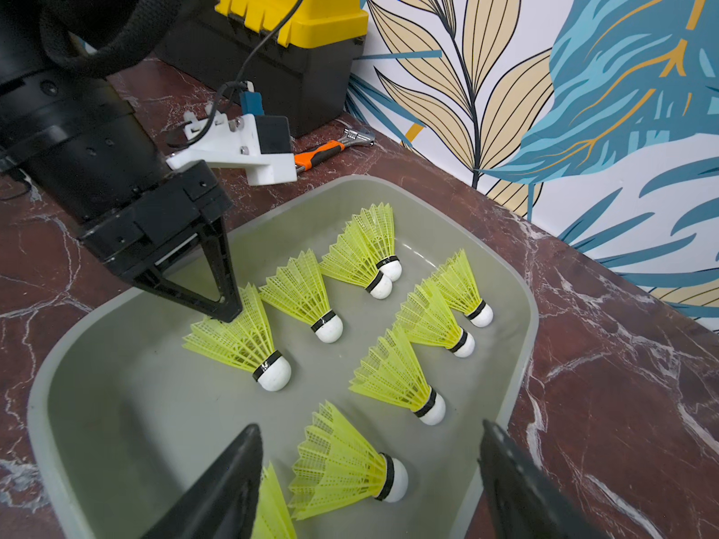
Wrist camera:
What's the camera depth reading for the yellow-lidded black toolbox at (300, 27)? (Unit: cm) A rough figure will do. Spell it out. Thirty-seven centimetres.
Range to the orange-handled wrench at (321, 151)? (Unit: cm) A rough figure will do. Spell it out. Forty-seven centimetres.
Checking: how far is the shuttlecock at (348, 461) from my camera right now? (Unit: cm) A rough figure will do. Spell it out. Twenty centimetres.
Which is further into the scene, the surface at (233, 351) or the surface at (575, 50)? The surface at (575, 50).
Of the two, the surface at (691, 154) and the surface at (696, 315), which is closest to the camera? The surface at (691, 154).
